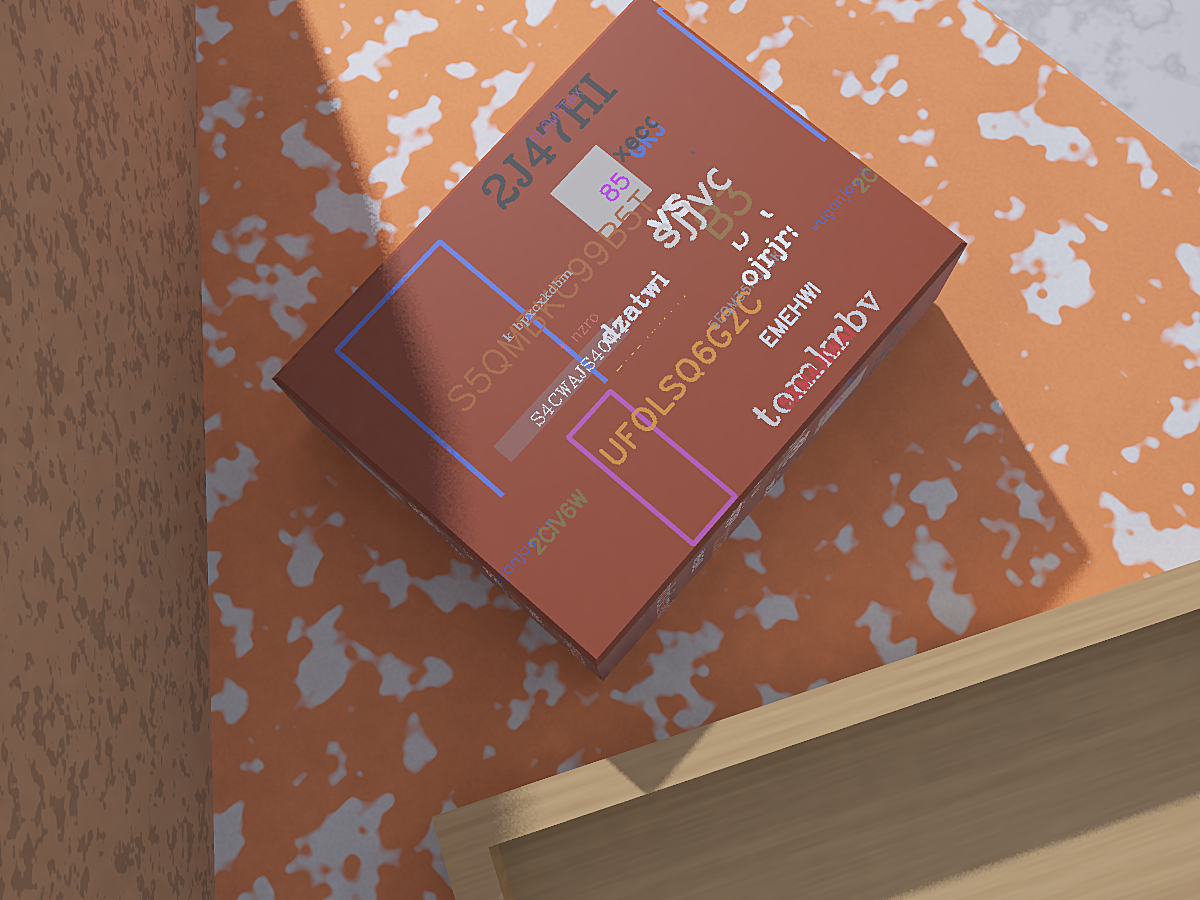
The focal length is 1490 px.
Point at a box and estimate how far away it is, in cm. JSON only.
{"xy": [621, 330], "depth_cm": 23.2}
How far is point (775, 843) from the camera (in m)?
0.238
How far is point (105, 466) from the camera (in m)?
0.209
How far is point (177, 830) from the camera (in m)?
0.226
